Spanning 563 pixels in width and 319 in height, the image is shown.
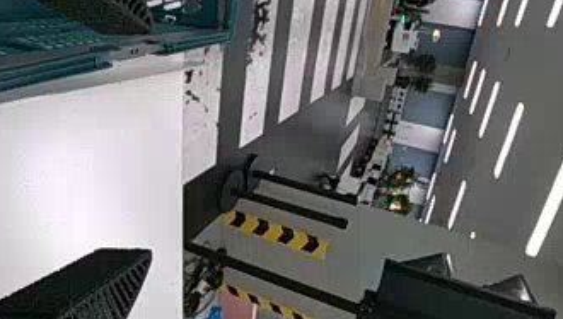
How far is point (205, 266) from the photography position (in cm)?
264.9

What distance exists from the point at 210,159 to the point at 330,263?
109.3 centimetres

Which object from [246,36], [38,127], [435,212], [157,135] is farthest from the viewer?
[435,212]

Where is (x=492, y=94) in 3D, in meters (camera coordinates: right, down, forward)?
(4.606, -1.419, 7.854)

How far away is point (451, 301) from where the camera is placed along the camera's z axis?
1.625m

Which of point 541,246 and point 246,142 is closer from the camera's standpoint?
point 246,142

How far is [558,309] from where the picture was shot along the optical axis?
2.244 metres

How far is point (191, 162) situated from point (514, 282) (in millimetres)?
1774

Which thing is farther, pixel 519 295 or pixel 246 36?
pixel 246 36

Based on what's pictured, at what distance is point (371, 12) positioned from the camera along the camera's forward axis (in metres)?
6.123

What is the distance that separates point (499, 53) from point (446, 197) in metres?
3.962

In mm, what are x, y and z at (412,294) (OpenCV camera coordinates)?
(589, 607, 1675)

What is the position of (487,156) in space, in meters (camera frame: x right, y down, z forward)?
(3.945, -0.066, 6.957)

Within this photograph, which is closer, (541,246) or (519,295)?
(519,295)

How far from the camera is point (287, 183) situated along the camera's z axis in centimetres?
298.5

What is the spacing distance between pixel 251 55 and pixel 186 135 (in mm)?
798

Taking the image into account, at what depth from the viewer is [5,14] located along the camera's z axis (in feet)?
1.088

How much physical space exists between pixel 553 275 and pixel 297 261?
1.802 meters

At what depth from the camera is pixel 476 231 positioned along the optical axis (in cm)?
624.9

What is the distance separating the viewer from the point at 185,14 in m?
0.422

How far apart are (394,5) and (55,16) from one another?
948.1 centimetres

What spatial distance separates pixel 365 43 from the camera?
20.621ft

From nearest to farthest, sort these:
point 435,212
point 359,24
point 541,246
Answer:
point 541,246 → point 359,24 → point 435,212
